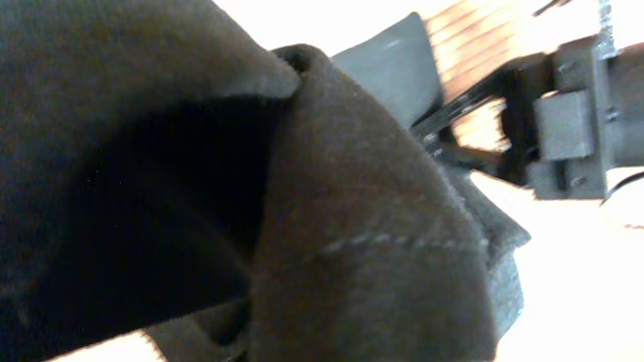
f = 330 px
Point column 511, row 163 is farther from the camera than point column 364, row 238 by 110 mm.
Judging by eye, point column 620, row 329 is 313 mm from the camera.
The distance from point column 364, row 238 to point column 231, row 172 is 47 mm.
Along the camera's viewing axis, point column 551, row 171 is 149 mm out.
Point column 551, row 171 and point column 511, row 163 are 24 mm apart.
The vector from point column 620, row 329 to point column 588, row 345 has a length of 41 mm.
